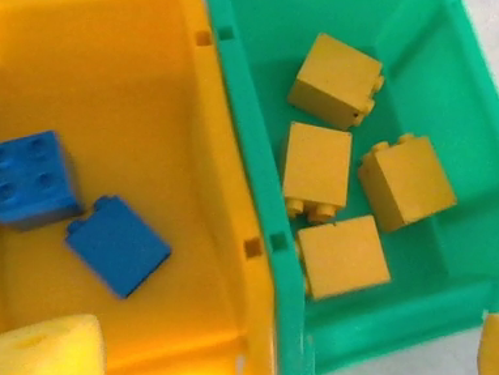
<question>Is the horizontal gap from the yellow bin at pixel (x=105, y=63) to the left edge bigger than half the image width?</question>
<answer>no</answer>
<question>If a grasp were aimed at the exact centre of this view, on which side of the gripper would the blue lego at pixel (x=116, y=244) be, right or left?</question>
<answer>left</answer>
